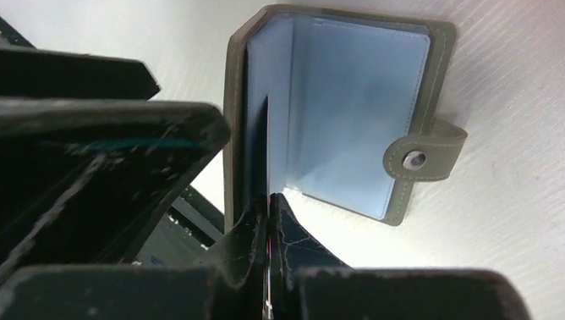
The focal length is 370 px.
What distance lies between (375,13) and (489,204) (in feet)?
0.343

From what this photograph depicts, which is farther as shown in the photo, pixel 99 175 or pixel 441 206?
pixel 441 206

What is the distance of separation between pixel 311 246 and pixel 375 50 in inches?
4.29

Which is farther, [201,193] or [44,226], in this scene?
[201,193]

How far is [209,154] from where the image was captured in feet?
0.337

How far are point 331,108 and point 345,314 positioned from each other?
0.161m

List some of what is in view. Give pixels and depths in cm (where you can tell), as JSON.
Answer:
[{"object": "card holder", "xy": [355, 115], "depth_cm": 18.3}, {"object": "thin credit card", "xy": [265, 153]}]

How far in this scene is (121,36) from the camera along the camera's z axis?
223 millimetres

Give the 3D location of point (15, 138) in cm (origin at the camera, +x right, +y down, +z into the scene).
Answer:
(-5.0, -0.4, 6.7)

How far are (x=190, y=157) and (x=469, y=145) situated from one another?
13.0cm

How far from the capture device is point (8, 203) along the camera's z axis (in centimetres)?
7.0

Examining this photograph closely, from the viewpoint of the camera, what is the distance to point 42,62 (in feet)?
0.375

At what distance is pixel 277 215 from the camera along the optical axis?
11.5 cm

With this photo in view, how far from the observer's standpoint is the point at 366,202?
20.4 cm

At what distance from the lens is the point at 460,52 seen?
0.152 meters

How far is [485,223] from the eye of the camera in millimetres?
182

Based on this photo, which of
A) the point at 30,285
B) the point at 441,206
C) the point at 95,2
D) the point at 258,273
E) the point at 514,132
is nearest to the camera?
the point at 30,285

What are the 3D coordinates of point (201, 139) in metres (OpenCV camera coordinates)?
(-0.022, -0.006, 0.099)
